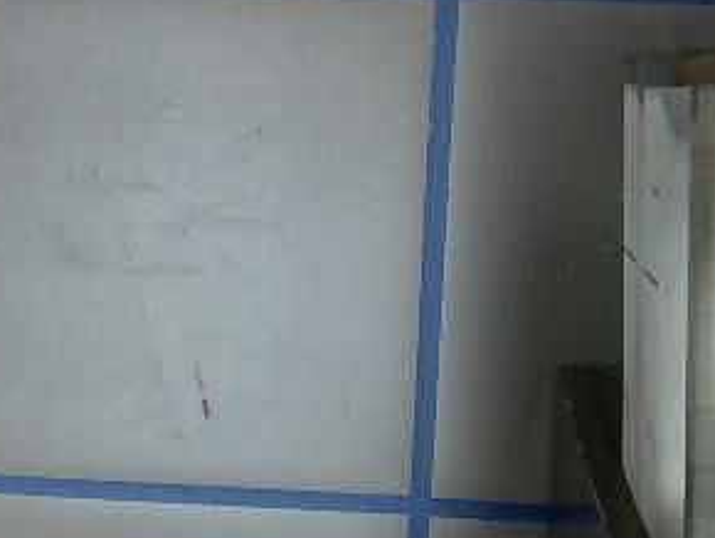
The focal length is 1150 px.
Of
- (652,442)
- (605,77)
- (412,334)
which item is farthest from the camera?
(412,334)

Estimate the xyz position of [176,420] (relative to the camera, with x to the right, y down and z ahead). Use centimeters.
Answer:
(-8.3, 7.0, 53.2)

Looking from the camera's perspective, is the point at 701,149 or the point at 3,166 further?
the point at 3,166

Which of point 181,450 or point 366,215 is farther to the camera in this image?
point 181,450

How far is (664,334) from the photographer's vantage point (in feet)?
1.139

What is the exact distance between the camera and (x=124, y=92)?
19.60 inches

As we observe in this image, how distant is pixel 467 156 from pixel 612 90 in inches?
2.61

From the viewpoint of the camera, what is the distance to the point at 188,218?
509 millimetres

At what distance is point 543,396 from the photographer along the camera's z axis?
51.6 cm

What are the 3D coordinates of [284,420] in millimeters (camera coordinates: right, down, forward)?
(-33, 70, 528)

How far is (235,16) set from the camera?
48.6 centimetres

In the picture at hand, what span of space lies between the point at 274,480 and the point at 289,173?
14.4cm

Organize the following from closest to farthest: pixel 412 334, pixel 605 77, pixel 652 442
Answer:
pixel 652 442 → pixel 605 77 → pixel 412 334

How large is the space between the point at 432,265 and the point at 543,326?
5.6cm

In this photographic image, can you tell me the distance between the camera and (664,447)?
0.355m

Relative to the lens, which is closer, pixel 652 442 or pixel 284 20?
pixel 652 442

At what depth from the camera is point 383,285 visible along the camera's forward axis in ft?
1.671

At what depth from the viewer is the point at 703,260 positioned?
37.2cm

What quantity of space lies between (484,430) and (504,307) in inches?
2.31

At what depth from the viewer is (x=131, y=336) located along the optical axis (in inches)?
20.63

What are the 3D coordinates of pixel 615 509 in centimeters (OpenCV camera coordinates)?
(8.4, 7.8, 37.1)

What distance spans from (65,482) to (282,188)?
176 mm

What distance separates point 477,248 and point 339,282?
63mm
